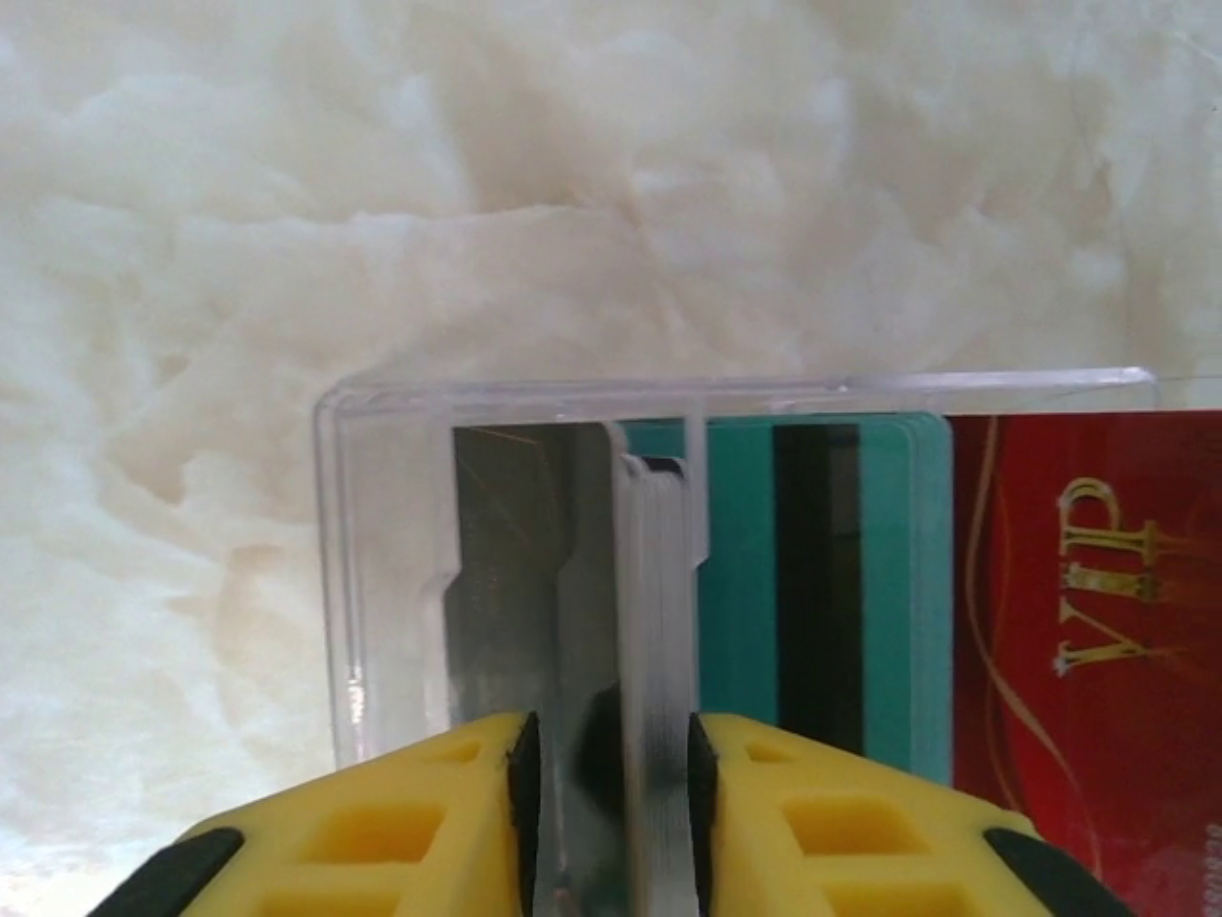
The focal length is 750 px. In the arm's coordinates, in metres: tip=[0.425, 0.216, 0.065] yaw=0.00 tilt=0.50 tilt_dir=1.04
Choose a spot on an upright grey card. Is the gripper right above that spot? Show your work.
Upright grey card: at (653, 574)
Where the gripper would land: (616, 750)
Offset right in the image ≈ 0.003 m
Offset up in the image ≈ 0.023 m
Image right, in the arm's axes = (cos(yaw), sin(yaw)) = (cos(0.00), sin(0.00)) = (1.000, 0.000)
Image up, in the arm's axes = (-sin(yaw), cos(yaw)) = (0.000, 1.000)
Move = offset right × image right + offset up × image up = 0.003 × (1.000, 0.000) + 0.023 × (0.000, 1.000) = (0.003, 0.023) m
Goal = tip + move = (0.425, 0.216) + (0.003, 0.023) = (0.428, 0.239) m
Distance to move = √(0.003² + 0.023²) = 0.023 m
Lined up (within 0.02 m)? 0.023 ≥ 0.02, so no
